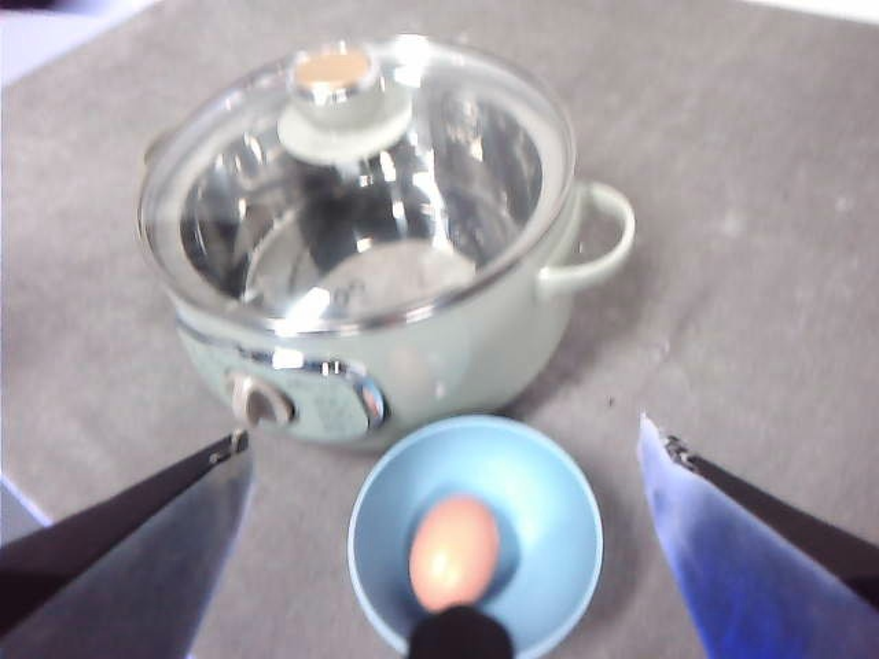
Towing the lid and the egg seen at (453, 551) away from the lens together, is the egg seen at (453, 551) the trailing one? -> yes
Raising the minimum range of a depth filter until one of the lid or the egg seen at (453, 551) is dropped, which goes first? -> the egg
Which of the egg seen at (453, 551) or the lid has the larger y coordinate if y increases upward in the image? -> the lid
